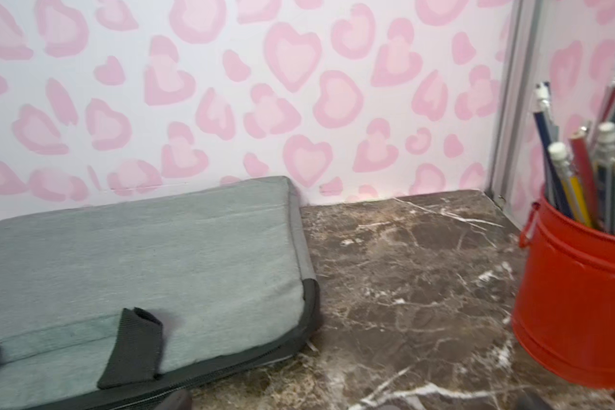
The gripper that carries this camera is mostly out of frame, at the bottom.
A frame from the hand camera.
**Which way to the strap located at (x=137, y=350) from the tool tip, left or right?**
From what I can see, left.

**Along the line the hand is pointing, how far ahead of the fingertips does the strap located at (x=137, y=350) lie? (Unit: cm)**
11.0 cm more.

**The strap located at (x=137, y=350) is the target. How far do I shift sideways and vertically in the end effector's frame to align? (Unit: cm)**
It's 15.8 cm to the left and 9.5 cm down.

